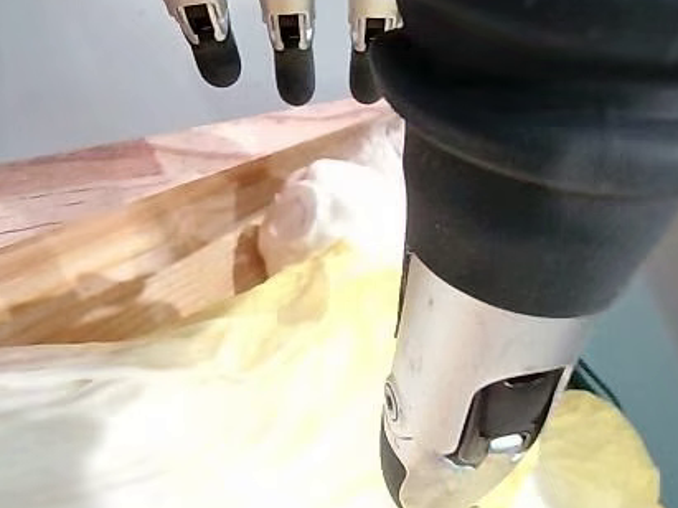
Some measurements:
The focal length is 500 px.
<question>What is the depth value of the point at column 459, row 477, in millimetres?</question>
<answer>It's about 90 millimetres away.</answer>
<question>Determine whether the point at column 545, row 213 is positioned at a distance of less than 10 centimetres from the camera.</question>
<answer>yes</answer>
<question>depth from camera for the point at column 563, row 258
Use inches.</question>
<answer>2.5 inches from the camera.</answer>
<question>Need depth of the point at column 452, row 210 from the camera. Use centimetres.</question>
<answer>Approximately 6.7 centimetres.</answer>
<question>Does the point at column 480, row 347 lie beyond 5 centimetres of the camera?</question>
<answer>yes</answer>
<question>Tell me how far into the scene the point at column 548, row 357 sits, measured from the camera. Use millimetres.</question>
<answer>77 millimetres, roughly.</answer>
